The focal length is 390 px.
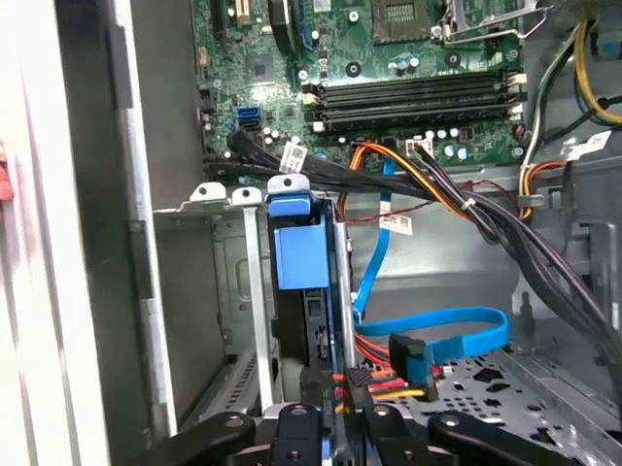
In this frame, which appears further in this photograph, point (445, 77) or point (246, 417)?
point (445, 77)

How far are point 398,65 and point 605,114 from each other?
0.468 feet

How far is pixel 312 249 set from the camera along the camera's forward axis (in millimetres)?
162

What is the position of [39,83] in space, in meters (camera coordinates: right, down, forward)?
(-0.230, -0.132, 0.326)

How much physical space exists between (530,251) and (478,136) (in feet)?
0.382

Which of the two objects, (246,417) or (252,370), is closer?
(246,417)

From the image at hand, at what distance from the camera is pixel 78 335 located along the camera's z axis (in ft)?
1.109

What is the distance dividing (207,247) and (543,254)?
0.230 meters

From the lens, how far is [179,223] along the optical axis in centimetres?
24.3

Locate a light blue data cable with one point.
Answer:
[447,335]

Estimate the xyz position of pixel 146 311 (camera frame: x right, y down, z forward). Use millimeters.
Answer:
(-66, 30, 156)

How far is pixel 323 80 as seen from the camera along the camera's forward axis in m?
0.294

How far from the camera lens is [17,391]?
1.131ft

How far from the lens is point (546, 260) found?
0.220 m

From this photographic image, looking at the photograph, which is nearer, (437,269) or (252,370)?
(252,370)

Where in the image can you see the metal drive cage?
(228, 282)

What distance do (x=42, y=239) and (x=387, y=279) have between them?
0.301 metres

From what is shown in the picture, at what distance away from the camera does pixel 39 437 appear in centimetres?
34.6

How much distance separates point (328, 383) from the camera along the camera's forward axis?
144mm

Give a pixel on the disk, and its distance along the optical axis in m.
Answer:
(302, 256), 0.163 m
